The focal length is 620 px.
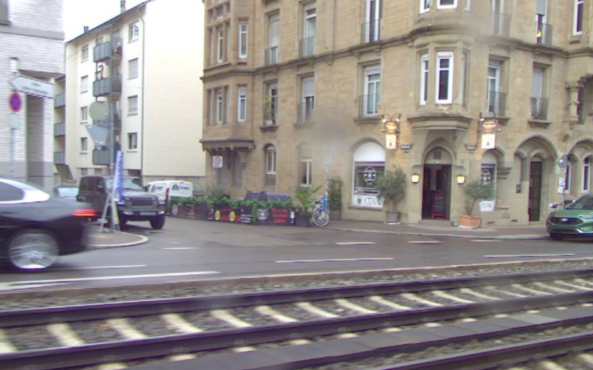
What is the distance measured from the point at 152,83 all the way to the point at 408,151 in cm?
2574

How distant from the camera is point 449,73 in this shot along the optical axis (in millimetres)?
24489

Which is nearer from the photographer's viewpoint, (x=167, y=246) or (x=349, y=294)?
(x=349, y=294)

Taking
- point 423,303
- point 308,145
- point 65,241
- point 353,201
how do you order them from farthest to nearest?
point 308,145 → point 353,201 → point 65,241 → point 423,303

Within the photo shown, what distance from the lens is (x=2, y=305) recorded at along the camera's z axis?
633cm

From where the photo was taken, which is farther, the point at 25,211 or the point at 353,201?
the point at 353,201

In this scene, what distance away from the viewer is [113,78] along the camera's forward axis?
1904 inches

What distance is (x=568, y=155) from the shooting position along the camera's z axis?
31095 mm

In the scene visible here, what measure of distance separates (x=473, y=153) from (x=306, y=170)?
8.41 m

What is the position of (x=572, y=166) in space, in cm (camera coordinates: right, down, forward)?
(1271, -80, 3106)

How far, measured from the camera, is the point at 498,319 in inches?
281

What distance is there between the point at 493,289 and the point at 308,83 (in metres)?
21.8

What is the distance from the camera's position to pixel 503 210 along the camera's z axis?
2728 cm

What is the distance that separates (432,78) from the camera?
24.5 m

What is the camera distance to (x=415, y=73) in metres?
25.2

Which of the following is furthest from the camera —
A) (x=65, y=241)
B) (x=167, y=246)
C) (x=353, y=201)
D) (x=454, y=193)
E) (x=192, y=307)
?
(x=353, y=201)

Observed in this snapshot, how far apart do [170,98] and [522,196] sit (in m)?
27.2

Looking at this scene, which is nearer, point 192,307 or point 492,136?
point 192,307

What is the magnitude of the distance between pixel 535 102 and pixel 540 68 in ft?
4.51

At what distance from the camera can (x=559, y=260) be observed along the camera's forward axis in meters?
13.5

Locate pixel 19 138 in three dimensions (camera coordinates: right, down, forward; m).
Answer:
(-6.86, -1.11, 14.49)

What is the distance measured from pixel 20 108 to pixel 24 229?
21.7 ft

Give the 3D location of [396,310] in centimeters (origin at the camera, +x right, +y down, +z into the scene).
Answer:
(112, 139, 726)
